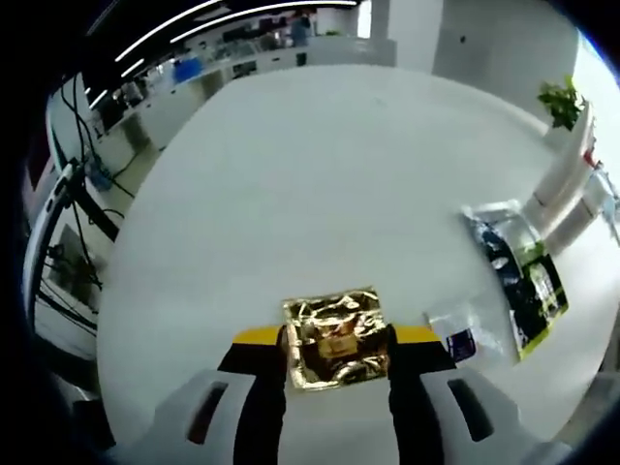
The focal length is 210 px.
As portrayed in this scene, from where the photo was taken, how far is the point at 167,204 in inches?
7.59

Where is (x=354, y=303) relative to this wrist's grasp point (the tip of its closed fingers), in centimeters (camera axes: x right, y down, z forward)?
(1.8, -0.8, 0.4)

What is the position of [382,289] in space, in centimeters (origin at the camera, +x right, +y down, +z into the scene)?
(3.6, 3.6, 13.8)

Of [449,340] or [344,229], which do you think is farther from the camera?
[344,229]

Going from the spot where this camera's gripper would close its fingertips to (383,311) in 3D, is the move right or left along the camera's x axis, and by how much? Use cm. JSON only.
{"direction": "right", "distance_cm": 3.8}

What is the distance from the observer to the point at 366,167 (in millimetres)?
212

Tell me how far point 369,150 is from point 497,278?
19.7cm

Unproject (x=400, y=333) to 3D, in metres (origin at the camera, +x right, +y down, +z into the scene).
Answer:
(0.034, 0.047, 0.090)

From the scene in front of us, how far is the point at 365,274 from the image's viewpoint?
0.14 metres

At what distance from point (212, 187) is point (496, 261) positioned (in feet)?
0.99

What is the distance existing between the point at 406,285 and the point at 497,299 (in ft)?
0.29

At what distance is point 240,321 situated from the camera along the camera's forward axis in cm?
12.6

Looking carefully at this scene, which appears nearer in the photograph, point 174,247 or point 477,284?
point 477,284

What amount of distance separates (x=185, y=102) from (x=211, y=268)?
2411 millimetres

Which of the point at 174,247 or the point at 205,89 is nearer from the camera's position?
the point at 174,247

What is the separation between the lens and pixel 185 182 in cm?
21.3

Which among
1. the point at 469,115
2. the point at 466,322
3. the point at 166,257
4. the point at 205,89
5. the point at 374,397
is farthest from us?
the point at 205,89

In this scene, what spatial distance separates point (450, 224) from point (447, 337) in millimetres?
103

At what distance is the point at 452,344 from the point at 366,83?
0.58m

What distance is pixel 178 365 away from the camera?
101mm

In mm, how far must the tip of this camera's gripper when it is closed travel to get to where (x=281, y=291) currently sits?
38

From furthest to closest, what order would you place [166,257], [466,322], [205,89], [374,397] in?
1. [205,89]
2. [166,257]
3. [466,322]
4. [374,397]

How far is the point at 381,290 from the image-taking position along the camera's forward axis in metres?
0.14

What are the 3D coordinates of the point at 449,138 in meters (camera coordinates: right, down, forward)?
(0.190, -0.161, 0.263)

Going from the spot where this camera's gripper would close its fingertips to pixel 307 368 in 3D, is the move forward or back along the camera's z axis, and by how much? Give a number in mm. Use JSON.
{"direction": "back", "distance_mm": 19}

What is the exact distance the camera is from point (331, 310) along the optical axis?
0.414ft

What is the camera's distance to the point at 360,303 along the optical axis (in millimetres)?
128
